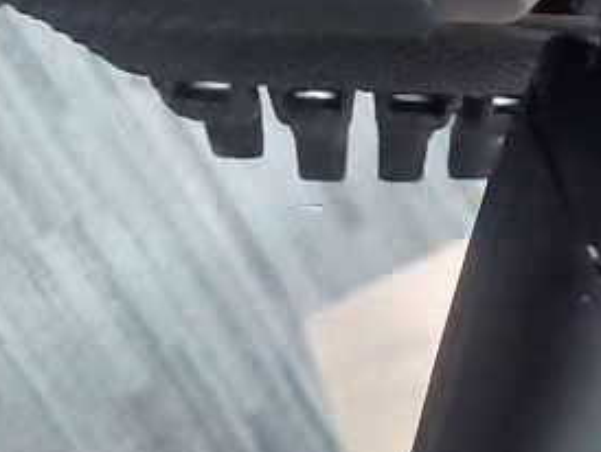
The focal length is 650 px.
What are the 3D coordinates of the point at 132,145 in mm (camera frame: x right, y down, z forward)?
(-157, -75, 672)

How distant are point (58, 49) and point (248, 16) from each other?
2.165 feet

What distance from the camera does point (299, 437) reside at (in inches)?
25.41

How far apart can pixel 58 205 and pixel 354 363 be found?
0.296 m

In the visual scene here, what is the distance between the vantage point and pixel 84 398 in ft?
1.929

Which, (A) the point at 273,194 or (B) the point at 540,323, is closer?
(B) the point at 540,323

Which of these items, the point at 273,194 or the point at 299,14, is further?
the point at 273,194

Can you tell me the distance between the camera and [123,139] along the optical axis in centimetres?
67.1

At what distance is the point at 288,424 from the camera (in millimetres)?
646

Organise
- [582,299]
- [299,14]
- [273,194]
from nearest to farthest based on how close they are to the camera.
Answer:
1. [582,299]
2. [299,14]
3. [273,194]

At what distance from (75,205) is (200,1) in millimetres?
604

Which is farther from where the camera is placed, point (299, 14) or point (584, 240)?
point (299, 14)

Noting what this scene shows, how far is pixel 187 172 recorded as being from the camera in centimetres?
68.4

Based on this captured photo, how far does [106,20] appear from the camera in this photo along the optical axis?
2.74 inches

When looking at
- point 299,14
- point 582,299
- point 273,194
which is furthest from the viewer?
point 273,194

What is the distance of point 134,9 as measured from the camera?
0.066 meters

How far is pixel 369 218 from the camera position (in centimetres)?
75.3

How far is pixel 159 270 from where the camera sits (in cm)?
64.5

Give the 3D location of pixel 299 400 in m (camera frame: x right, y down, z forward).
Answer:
(-0.002, 0.176, 0.657)

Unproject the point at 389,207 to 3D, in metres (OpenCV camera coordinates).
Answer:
(0.104, -0.022, 0.770)

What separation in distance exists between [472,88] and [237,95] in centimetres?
4.5

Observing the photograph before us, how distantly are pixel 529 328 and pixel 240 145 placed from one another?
99 millimetres
